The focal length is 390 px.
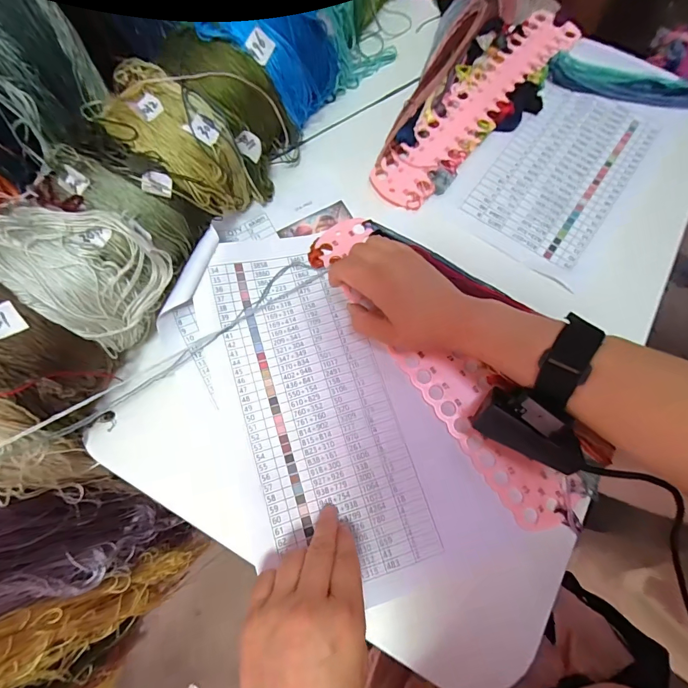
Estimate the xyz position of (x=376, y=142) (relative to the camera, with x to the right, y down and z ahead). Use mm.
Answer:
(32, -196, 373)

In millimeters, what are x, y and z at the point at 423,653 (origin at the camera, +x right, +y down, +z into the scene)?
(54, 210, 263)

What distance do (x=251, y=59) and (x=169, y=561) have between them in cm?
55.4

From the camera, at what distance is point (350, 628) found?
207mm

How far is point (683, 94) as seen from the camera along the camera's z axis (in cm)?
37.6

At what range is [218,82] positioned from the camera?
28.5cm

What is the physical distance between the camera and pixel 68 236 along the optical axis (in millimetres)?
249

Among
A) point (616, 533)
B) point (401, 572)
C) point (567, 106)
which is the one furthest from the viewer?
point (616, 533)

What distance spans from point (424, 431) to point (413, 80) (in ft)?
1.178

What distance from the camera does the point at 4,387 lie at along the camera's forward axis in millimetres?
232

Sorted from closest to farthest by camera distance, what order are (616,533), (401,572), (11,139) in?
1. (401,572)
2. (11,139)
3. (616,533)

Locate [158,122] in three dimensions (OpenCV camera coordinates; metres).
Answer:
(-0.130, -0.156, 0.271)

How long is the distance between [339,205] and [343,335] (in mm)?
129

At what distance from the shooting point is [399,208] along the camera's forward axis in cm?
35.5

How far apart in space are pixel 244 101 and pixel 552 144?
0.962ft

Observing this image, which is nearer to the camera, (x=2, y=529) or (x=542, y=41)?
(x=2, y=529)

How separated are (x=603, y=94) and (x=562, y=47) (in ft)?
0.220

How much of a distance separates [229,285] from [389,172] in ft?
0.600

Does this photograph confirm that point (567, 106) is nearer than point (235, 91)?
No

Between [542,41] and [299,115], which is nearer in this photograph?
[299,115]

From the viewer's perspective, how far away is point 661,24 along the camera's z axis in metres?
1.429

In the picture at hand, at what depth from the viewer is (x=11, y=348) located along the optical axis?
0.236 meters

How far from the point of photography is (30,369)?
241 mm
